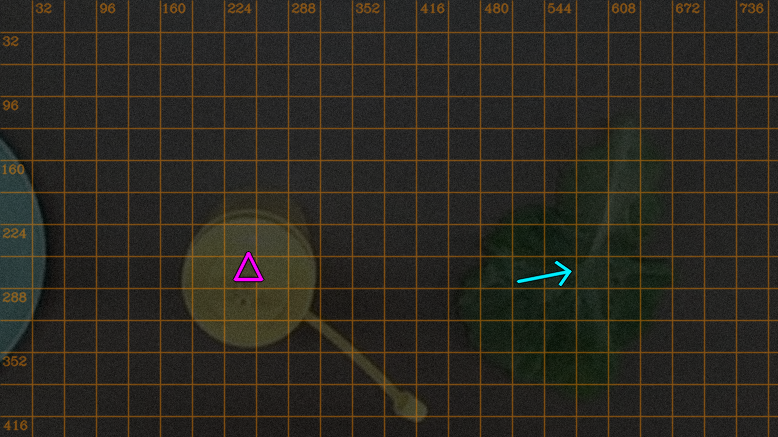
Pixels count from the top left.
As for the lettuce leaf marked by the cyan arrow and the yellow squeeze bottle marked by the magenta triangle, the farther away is the lettuce leaf.
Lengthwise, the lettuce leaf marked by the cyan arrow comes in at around 16.5 centimeters.
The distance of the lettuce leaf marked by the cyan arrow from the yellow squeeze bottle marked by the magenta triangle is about 23.9 centimeters.
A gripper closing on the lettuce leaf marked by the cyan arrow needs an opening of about 10.7 centimeters.
